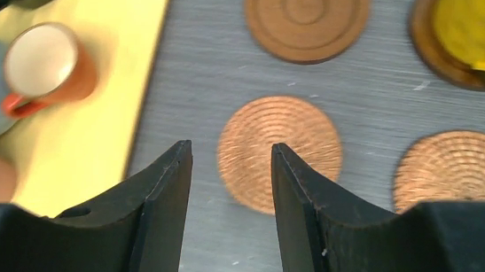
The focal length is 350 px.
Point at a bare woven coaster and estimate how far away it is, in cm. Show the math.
Position in the image: (269, 120)
Endpoints: (222, 180), (330, 120)
Apparent size = √((330 - 222)² + (180 - 120)²) = 124 px
Real size ≈ 10.0 cm
Depth = focal length × real size / apparent size = 350 × 10.0 / 124 = 28.2 cm
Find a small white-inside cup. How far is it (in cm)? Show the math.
Position in the image: (40, 63)
Endpoints: (11, 88), (68, 31)
Apparent size = √((68 - 11)² + (88 - 31)²) = 81 px
Real size ≈ 6.5 cm
Depth = focal length × real size / apparent size = 350 × 6.5 / 81 = 28.1 cm
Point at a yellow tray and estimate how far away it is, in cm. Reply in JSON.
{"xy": [69, 150], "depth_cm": 31.1}
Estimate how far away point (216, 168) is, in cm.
29.1
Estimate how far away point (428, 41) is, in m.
0.279
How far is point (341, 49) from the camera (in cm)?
29.1
